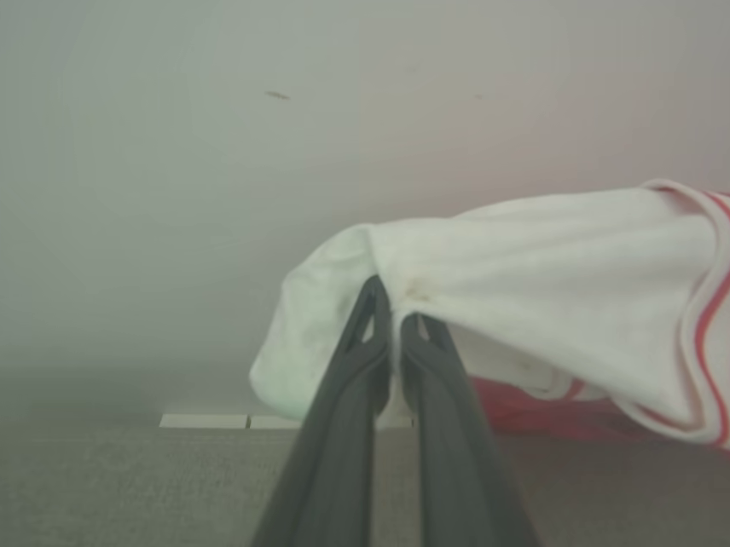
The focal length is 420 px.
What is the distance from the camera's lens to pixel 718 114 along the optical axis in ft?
0.749

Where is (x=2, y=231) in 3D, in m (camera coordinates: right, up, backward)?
(-0.272, 0.032, -0.330)

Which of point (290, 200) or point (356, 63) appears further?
point (290, 200)

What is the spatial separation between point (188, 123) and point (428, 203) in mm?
160

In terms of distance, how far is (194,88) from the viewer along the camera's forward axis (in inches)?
9.99

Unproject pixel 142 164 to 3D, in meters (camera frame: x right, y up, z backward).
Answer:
(-0.147, 0.072, -0.287)

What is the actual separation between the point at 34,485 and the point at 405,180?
273 millimetres

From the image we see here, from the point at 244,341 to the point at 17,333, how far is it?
0.208 m

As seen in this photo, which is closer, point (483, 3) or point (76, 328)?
point (483, 3)

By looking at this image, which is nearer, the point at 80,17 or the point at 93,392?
the point at 80,17

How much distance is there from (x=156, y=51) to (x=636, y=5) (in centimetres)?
27.0

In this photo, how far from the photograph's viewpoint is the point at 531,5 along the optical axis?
208 mm

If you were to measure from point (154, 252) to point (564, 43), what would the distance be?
31.2 centimetres

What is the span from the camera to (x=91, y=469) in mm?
250

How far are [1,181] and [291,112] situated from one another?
0.710 feet

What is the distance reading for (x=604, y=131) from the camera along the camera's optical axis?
0.795 feet

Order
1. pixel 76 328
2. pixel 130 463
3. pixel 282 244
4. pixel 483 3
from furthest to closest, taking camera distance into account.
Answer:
1. pixel 76 328
2. pixel 282 244
3. pixel 130 463
4. pixel 483 3

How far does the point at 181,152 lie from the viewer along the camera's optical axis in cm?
27.8

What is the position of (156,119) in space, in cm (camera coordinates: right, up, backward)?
(-13.0, 9.6, -26.8)

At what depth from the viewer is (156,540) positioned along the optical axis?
21.9 cm

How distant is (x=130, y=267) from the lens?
1.112 ft

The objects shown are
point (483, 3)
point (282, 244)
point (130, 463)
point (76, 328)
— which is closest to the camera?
point (483, 3)

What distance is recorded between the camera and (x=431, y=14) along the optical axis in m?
0.217
